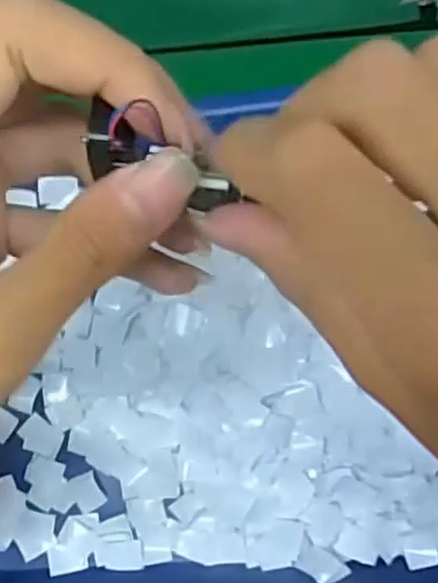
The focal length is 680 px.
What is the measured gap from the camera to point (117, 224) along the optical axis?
161 mm

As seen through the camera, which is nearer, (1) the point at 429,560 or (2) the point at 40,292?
(2) the point at 40,292

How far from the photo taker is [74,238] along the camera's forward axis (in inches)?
6.27

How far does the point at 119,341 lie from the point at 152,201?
188 mm

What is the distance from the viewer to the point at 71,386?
339 mm

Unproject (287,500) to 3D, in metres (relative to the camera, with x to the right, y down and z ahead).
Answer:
(0.033, 0.101, 0.321)

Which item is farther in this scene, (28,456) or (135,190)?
(28,456)

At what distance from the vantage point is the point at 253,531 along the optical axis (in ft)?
1.052

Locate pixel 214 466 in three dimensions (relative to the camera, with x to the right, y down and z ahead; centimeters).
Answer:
(-0.2, 8.7, 32.7)

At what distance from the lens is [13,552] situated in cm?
32.9

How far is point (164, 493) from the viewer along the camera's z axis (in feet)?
1.079

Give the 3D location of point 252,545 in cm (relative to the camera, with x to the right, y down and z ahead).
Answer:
(1.7, 12.4, 32.0)

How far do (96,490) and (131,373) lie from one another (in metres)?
0.064

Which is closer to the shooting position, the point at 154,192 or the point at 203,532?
the point at 154,192

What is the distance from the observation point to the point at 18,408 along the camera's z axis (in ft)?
1.115

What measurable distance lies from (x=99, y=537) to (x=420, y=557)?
0.156 meters

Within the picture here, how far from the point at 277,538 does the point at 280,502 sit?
18 mm

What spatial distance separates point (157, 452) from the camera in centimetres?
33.0

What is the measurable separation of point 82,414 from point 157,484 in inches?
2.07

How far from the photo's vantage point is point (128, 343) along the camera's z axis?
337 millimetres

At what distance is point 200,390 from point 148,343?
1.36 inches
